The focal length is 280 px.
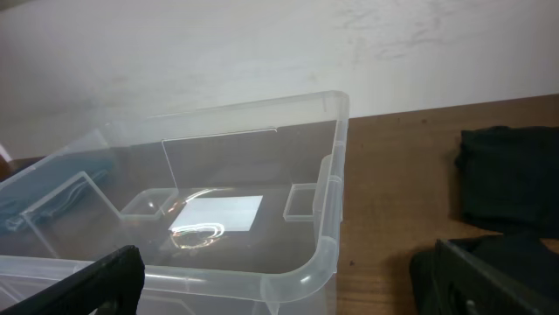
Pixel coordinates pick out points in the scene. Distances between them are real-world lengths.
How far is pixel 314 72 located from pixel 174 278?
0.496 m

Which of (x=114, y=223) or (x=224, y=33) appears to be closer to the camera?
(x=114, y=223)

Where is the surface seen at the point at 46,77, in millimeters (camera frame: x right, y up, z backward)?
(-575, 197, -701)

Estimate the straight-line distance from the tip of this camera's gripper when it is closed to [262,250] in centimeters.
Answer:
24.4

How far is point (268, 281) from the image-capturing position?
0.442ft

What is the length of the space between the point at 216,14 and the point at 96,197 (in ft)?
1.276

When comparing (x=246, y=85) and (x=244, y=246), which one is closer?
(x=244, y=246)

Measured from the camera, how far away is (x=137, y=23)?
58.5 cm

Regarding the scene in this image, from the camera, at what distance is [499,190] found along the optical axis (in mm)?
303

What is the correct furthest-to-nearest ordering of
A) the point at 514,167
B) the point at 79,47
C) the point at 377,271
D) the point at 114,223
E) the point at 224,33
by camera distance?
the point at 79,47 > the point at 224,33 > the point at 114,223 > the point at 514,167 > the point at 377,271

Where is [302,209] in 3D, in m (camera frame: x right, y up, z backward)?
(0.034, -0.070, -0.373)

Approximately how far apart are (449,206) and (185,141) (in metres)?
0.366

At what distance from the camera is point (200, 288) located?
145 mm

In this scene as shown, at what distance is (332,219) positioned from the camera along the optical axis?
162 mm

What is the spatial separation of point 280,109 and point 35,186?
31.9 centimetres

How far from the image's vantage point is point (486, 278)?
0.069 metres

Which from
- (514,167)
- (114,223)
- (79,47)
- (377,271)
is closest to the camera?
(377,271)

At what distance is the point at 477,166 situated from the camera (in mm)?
328

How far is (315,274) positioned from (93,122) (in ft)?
2.646

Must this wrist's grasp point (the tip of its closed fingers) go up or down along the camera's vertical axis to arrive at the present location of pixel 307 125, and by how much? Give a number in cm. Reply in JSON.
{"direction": "up", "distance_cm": 7.6}

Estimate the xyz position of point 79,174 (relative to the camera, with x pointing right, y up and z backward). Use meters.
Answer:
(-0.279, -0.025, -0.396)

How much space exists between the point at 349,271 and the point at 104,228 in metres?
0.359

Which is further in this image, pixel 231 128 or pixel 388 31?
pixel 388 31

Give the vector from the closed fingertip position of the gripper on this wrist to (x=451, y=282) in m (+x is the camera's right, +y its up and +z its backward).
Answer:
(0.052, -0.002, 0.012)

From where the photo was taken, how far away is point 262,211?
0.389 metres

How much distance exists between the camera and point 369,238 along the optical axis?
12.40 inches

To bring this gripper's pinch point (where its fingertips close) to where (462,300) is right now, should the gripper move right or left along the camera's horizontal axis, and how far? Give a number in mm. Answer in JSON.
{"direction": "right", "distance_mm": 53}
